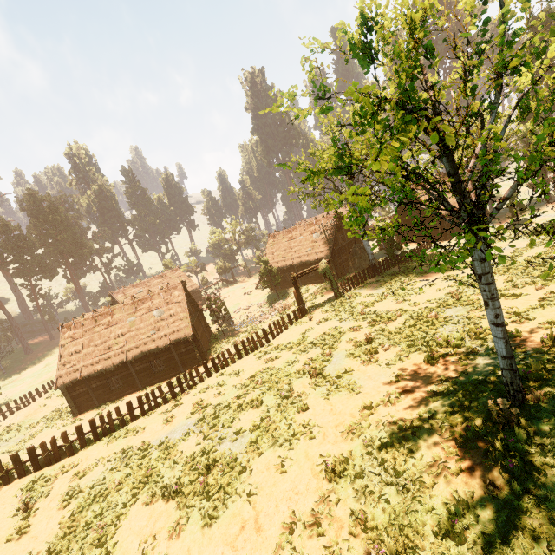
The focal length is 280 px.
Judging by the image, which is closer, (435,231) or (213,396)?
(213,396)

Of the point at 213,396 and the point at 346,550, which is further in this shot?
the point at 213,396

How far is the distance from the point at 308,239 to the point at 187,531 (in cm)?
3233

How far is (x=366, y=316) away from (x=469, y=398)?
1037 centimetres

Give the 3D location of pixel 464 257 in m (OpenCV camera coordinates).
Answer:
(2.85, -0.31, 4.23)

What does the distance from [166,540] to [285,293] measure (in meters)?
31.5

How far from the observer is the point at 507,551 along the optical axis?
488 centimetres

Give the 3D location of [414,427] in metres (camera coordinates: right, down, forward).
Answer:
(4.07, 4.48, 8.27)

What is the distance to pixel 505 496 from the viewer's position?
18.4 ft

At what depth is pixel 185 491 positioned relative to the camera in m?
10.1

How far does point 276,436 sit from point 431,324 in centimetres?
926

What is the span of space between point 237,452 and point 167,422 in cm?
610

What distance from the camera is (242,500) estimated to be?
8852mm

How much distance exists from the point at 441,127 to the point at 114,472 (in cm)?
1662

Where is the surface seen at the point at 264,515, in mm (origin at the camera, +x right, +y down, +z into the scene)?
(-392, 6950, 8102)

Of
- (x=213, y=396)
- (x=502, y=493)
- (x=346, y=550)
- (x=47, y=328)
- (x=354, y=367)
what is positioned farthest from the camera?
(x=47, y=328)

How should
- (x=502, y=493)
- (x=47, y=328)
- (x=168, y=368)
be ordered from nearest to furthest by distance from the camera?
(x=502, y=493)
(x=168, y=368)
(x=47, y=328)

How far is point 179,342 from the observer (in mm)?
25953

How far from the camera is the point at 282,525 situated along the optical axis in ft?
24.9

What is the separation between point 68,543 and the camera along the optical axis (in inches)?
389

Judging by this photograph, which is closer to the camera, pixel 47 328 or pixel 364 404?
pixel 364 404

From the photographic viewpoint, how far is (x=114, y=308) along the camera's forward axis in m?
27.9

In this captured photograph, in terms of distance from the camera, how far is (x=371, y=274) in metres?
27.5
